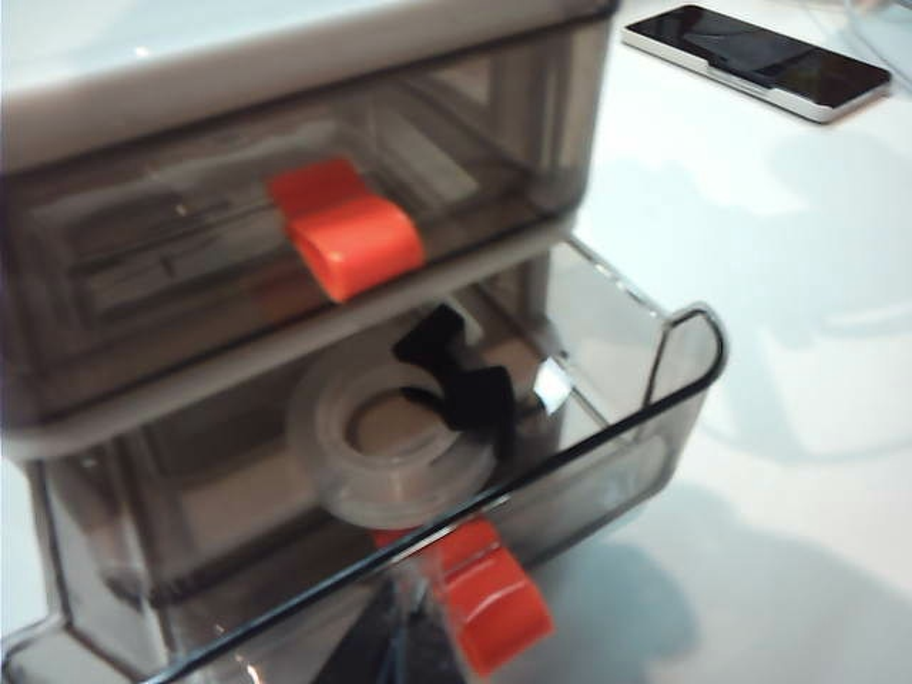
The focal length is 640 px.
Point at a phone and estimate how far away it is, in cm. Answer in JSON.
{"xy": [812, 81], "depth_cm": 39.5}
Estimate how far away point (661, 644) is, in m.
0.179
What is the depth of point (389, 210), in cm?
10.8
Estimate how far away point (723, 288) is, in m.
0.282
